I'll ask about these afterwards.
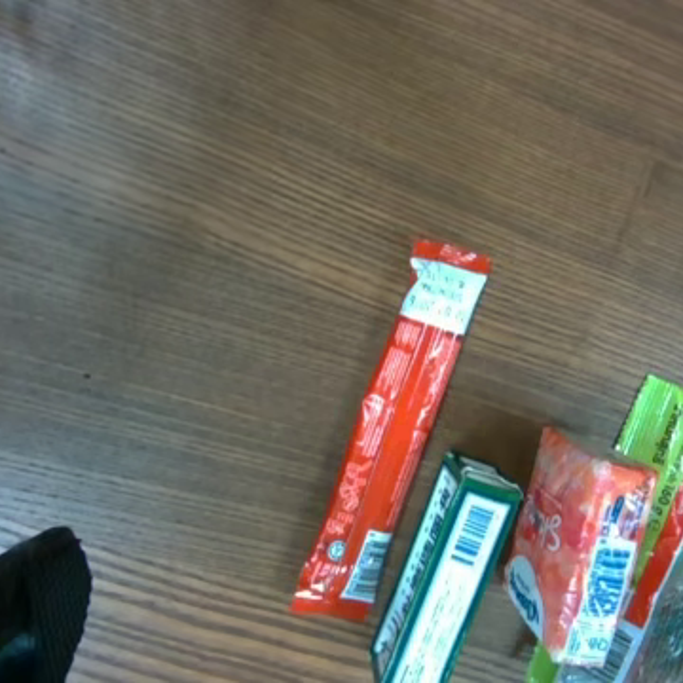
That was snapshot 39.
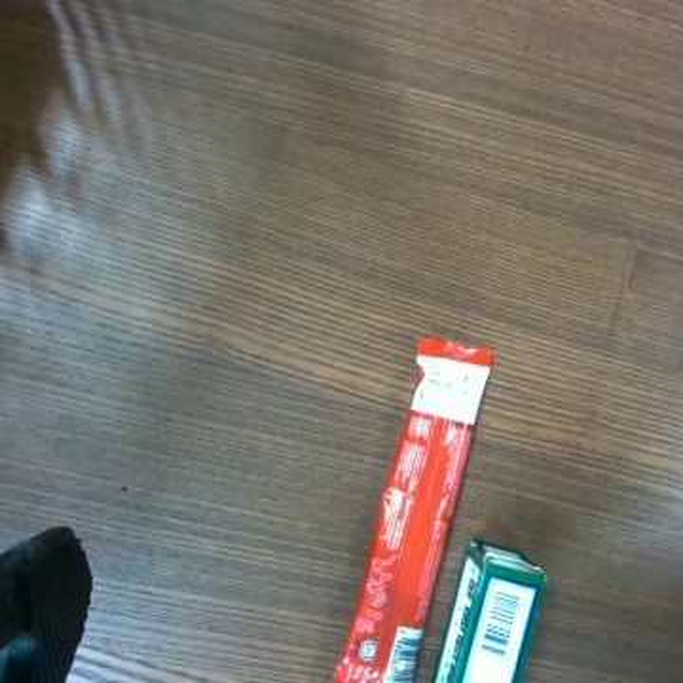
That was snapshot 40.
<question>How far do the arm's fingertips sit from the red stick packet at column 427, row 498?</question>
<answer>Approx. 6.1in.</answer>
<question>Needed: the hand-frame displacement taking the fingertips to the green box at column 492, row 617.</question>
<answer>1.4in to the right, 4.5in down, 3.4in forward.</answer>
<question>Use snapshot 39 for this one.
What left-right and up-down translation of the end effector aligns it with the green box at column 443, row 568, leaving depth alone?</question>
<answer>0.7in to the right, 3.9in down.</answer>
